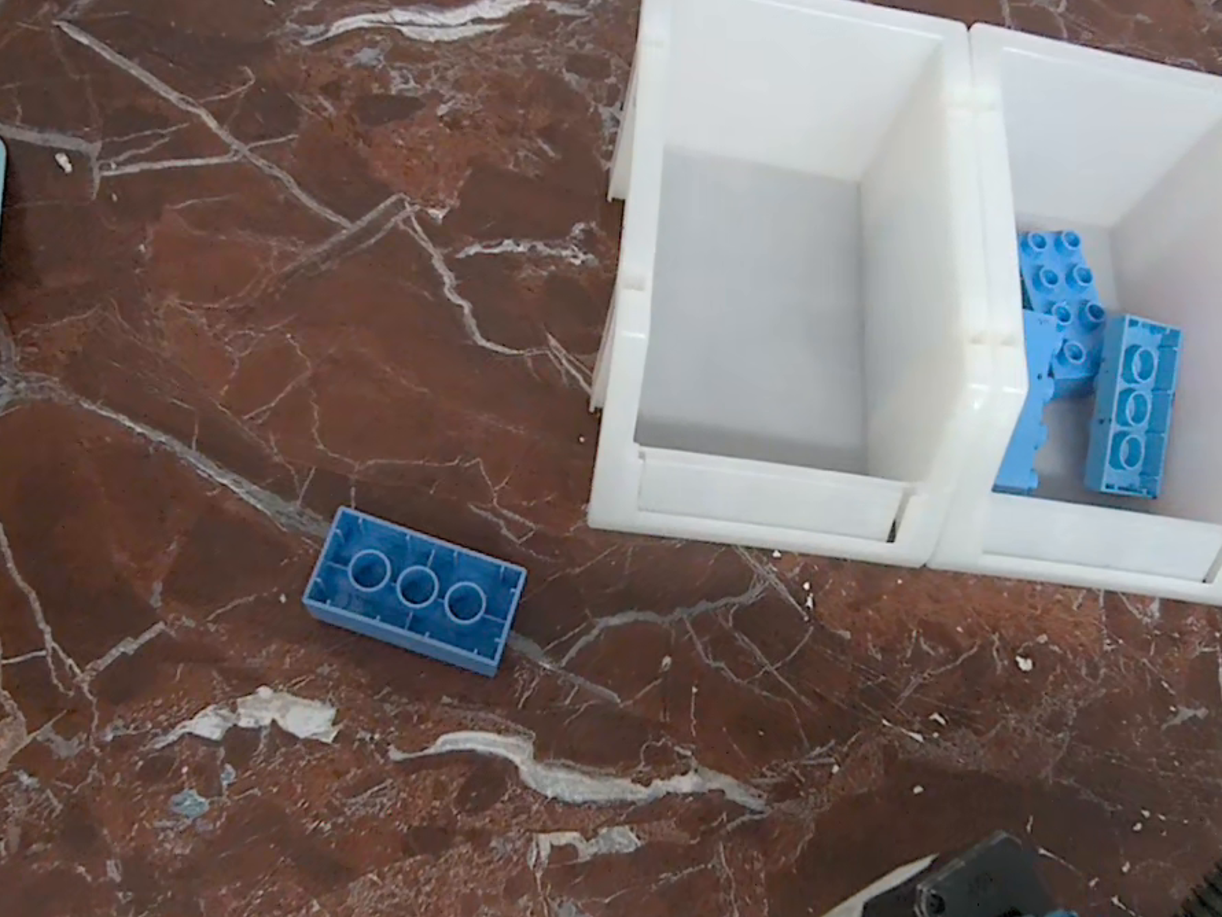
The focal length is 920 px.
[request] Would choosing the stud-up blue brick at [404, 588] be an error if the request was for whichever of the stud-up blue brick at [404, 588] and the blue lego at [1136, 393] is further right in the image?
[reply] yes
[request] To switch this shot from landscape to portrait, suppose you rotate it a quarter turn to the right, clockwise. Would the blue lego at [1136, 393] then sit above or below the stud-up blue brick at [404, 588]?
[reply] below
